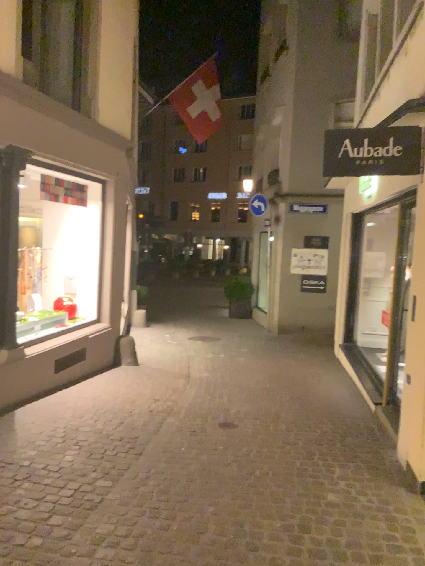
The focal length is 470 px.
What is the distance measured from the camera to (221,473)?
11.6 ft

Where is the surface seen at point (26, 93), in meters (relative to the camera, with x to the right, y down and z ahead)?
(-1.75, -1.75, 4.49)

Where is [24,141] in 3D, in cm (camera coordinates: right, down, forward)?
(-179, -129, 452)

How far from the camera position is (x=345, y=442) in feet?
13.7

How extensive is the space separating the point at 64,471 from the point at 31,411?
1443 millimetres

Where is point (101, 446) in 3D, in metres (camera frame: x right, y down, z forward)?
(-0.91, 1.40, 3.92)

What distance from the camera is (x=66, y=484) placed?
323cm

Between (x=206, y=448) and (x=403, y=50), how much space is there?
4.00m

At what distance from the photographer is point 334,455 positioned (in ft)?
12.8

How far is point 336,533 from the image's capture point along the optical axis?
2764 mm

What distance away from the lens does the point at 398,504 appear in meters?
3.12

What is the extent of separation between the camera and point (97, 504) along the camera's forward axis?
3.00m

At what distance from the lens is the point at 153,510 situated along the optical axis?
295 centimetres

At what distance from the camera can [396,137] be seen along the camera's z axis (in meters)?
3.66

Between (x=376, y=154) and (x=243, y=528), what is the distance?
2.79 m
